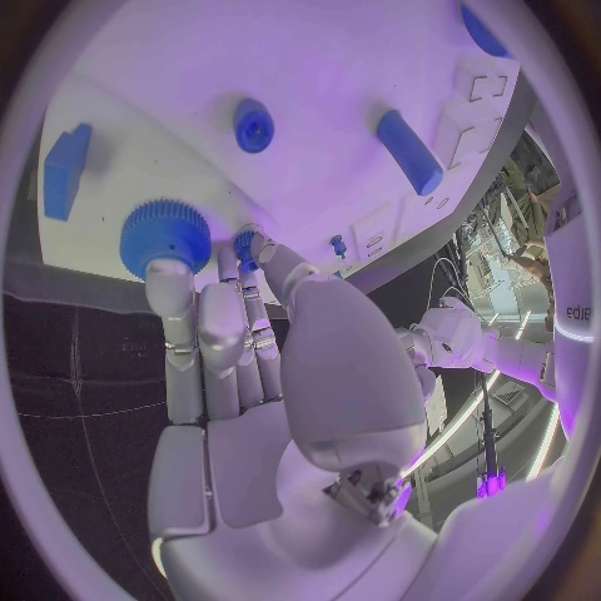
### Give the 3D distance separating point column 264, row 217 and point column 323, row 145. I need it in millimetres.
61

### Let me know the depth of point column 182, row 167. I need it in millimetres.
62

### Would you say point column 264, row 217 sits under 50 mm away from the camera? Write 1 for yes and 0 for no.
0

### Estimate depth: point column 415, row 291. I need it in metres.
0.647

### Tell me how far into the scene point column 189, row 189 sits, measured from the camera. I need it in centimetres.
7.4

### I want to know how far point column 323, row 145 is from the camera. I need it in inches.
2.8

